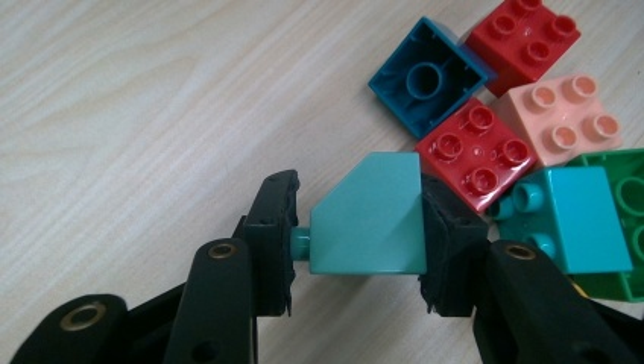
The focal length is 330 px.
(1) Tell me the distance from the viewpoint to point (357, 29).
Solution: 15.0 cm.
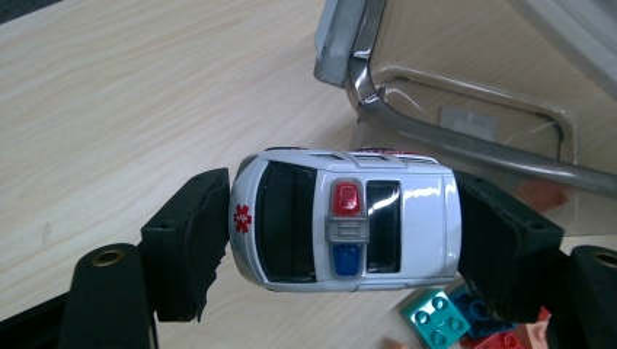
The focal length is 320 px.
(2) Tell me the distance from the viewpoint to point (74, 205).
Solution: 24.8 cm.
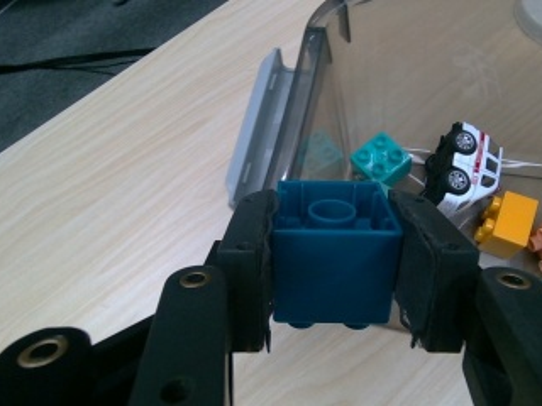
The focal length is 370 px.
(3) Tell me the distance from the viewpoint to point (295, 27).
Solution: 35.7 cm.
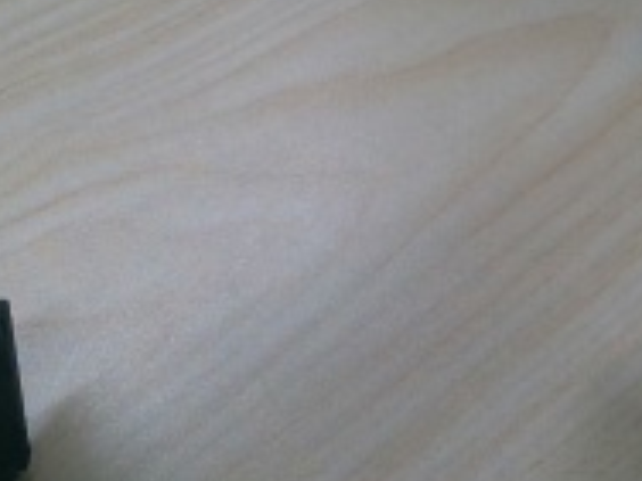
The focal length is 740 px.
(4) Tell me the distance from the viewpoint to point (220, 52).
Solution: 13.3 cm.
